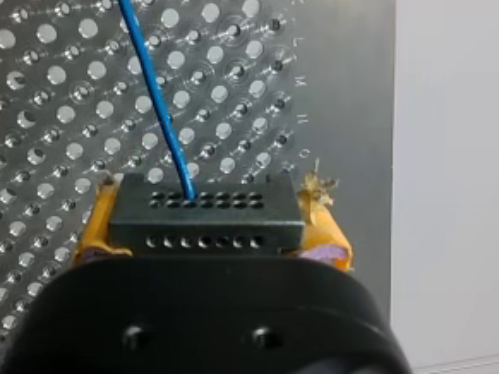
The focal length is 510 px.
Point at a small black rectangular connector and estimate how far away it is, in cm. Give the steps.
Pixel: (242, 217)
Edge pixels: (112, 215), (300, 215)
Apparent size = 300 - 112 = 188 px
Physical size ≈ 4.1 cm
Depth = focal length × physical size / apparent size = 510 × 4.1 / 188 = 11.1 cm
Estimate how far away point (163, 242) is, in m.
0.113
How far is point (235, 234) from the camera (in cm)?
11.1
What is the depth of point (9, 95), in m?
0.285
